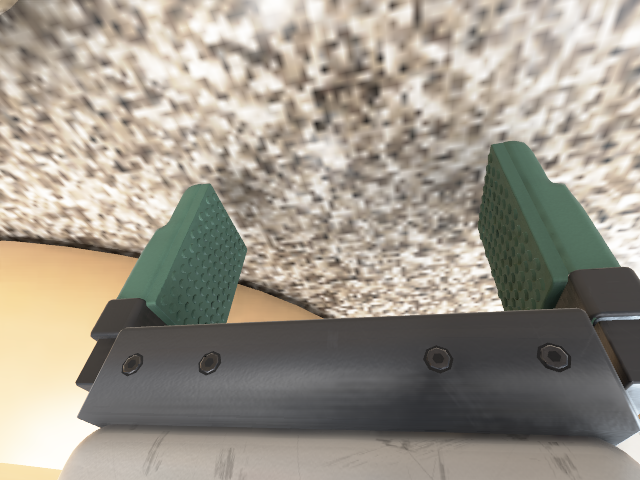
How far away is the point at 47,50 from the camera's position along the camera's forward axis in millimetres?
112

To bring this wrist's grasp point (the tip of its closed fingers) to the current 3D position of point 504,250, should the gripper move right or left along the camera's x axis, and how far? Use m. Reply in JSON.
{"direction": "right", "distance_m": 0.044}

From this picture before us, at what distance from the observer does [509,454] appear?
4.8 cm

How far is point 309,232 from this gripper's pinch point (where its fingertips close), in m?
0.041

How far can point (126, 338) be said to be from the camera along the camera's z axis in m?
0.077

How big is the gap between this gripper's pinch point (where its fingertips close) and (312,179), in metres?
0.022

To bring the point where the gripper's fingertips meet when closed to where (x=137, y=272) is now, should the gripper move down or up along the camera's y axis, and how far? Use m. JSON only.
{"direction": "down", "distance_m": 0.023}

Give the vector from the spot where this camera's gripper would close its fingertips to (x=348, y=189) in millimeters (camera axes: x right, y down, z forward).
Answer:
(2, -8, 16)

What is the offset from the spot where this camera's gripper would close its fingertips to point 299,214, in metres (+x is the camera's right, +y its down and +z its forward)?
(-0.020, 0.001, 0.029)

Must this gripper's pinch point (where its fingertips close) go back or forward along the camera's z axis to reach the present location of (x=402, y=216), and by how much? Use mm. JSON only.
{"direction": "forward", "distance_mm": 25}

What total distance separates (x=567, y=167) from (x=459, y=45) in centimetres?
6.6

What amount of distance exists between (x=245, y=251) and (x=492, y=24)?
0.385 feet

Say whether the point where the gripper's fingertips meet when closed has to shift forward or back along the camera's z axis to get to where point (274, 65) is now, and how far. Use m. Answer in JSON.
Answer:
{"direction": "back", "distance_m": 0.020}

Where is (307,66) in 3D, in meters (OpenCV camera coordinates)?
(-0.004, -0.055, 0.110)

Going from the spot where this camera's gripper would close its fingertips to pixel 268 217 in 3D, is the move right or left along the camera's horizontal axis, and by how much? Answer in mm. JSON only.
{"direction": "left", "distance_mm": 34}

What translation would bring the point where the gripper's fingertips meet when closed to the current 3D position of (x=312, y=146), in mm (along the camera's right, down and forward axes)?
(-13, -23, 1)

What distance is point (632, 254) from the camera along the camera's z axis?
0.162 m

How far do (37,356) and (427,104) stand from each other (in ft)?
0.657

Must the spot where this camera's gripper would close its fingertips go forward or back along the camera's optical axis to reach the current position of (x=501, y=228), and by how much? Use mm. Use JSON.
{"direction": "back", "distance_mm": 29}

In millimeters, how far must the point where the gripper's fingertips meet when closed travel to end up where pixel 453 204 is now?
50
